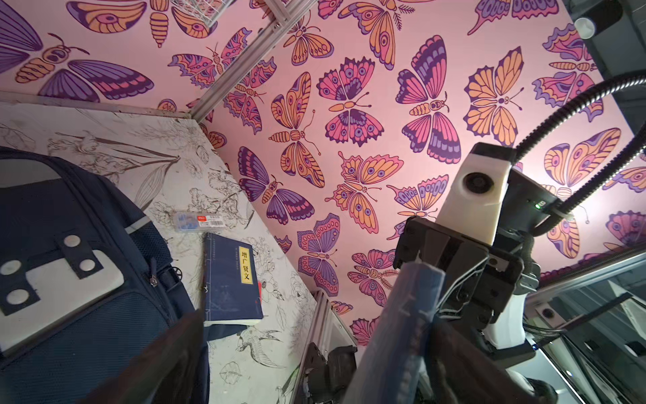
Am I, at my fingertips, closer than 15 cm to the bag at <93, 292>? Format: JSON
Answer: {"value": false}
